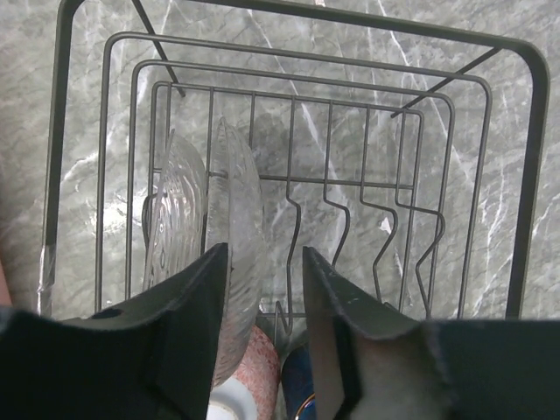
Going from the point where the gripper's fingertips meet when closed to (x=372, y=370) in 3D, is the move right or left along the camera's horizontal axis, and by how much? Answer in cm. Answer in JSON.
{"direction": "right", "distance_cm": 1.9}

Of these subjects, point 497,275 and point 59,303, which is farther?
point 497,275

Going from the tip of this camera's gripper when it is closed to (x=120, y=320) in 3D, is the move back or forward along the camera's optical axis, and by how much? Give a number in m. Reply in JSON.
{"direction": "back", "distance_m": 0.082}

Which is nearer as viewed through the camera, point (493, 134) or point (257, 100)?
point (257, 100)

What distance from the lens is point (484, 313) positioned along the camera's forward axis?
1.072 feet

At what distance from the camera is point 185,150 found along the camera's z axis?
0.16 metres

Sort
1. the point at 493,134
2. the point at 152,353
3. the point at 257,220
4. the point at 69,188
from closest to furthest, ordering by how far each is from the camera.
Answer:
the point at 152,353 < the point at 257,220 < the point at 69,188 < the point at 493,134

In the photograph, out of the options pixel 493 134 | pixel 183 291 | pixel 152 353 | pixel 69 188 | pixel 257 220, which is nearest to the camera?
pixel 152 353

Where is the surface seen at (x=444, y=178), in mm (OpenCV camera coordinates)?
(123, -25, 251)

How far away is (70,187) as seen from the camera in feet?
0.86

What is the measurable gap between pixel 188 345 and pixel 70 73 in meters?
0.26

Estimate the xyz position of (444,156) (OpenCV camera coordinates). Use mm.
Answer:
(148, -50, 304)

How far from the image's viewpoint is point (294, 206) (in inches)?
11.42

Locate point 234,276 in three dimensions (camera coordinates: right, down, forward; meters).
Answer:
(-0.018, 0.025, 0.135)

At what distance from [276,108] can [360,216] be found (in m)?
0.12

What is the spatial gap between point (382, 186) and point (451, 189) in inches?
2.65

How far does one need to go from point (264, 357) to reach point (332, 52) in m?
0.25

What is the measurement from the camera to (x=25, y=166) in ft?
0.84

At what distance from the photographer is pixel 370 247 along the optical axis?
30.3 cm

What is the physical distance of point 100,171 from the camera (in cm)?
19.2

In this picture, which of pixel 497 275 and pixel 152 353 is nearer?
pixel 152 353

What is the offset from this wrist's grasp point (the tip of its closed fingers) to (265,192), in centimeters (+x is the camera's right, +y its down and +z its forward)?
(-0.5, -3.4, 13.6)

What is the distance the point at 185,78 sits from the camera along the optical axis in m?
0.27

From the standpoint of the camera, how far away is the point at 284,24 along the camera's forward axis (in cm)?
27.4

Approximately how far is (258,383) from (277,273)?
0.295 feet

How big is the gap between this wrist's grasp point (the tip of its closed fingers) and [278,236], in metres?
0.14

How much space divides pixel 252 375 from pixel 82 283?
15.5 centimetres
